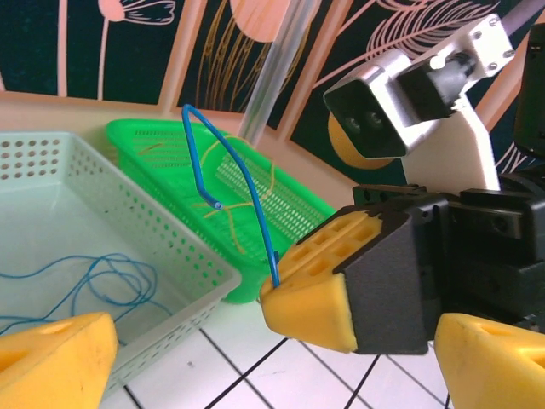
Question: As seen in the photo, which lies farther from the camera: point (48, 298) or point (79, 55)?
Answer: Point (79, 55)

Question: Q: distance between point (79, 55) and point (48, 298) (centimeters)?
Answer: 33.5cm

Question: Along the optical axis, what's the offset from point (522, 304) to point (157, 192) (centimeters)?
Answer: 31.4cm

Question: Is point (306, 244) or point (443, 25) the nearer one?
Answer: Point (306, 244)

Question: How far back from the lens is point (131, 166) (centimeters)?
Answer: 45.8cm

